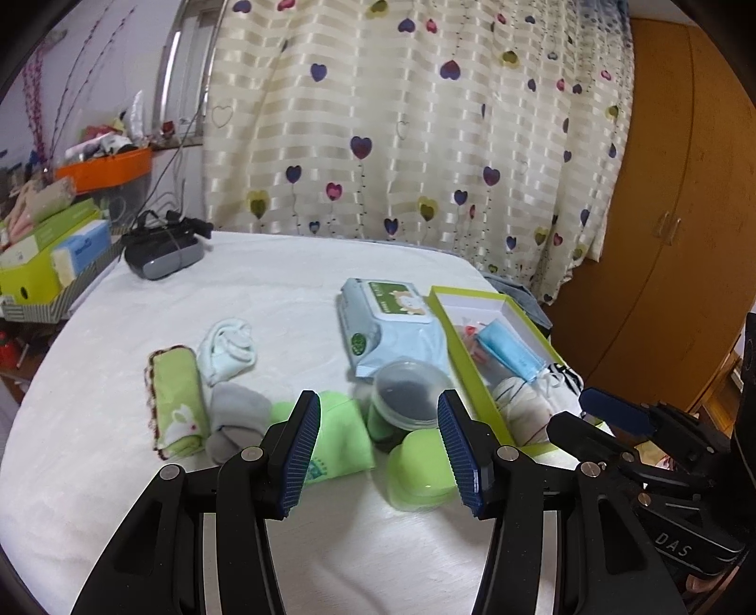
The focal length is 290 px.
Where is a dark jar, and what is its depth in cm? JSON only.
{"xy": [409, 398], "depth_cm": 22.3}
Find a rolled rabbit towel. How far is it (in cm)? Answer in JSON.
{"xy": [177, 402], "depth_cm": 18.7}
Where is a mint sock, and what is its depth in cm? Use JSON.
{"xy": [229, 348], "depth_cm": 24.0}
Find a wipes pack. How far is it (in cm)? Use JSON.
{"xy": [397, 327], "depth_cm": 28.0}
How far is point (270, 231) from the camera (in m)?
0.685
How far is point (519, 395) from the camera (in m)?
0.258
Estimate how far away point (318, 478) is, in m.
0.200
